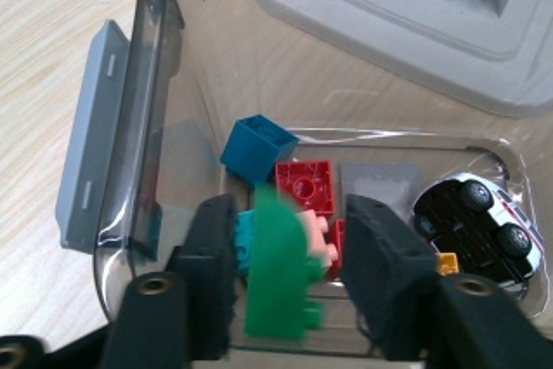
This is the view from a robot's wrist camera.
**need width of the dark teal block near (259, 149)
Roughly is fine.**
0.03 m, roughly.

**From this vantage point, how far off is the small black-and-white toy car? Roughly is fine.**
Roughly 0.19 m from the viewpoint.

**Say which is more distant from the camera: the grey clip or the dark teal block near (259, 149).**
The farther one is the dark teal block.

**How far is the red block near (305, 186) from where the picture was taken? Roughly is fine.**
Roughly 0.21 m.

